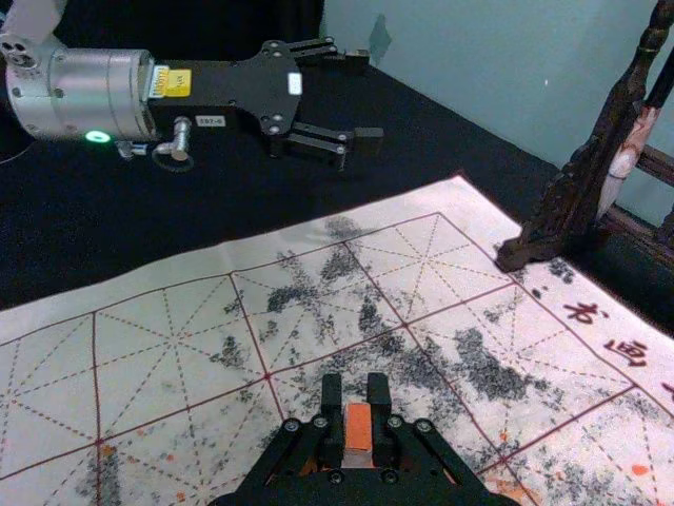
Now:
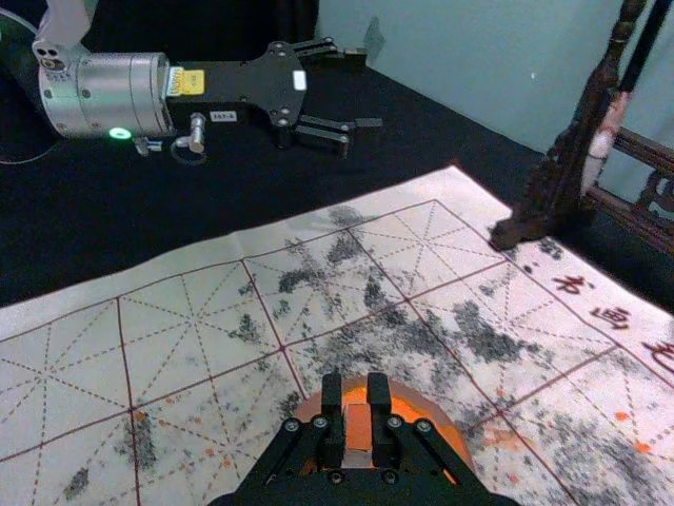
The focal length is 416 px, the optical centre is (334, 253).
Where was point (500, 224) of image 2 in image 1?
[508, 243]
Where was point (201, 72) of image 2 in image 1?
[188, 72]
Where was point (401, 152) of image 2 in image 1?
[404, 159]
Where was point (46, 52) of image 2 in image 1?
[13, 46]
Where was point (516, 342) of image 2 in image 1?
[523, 377]
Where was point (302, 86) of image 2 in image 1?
[297, 91]
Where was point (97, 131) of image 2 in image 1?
[72, 133]
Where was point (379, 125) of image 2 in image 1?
[380, 136]
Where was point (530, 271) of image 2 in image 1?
[539, 296]
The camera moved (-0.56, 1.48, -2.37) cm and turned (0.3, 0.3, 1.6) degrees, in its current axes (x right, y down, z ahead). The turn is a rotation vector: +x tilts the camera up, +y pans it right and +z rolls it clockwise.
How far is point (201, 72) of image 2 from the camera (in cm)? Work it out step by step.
Match in image 1: (188, 72)
Lens distortion: small
Without the rotation = (188, 72) rotated by (-0.3, -0.3, -1.6) degrees = (181, 78)
Shift in x = 181 - 201 = -20 px
Pixels from centre = 181 - 334 = -153 px
Depth = (focal length × move right - pixels from centre × move ahead) / shift = (416 × (-0.56) - (-153) × (-2.37)) / (-20) = (-232.96 - 362.61) / (-20) = -595.57 / (-20) = 29.8 cm
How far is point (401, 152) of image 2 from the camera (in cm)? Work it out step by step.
Match in image 1: (404, 159)
Lens distortion: small
Without the rotation = (404, 159) rotated by (-0.3, -0.3, -1.6) degrees = (399, 159)
Shift in y = 159 - 152 = 7 px, too small to triangulate
Estimated depth ≈ 48.1 cm
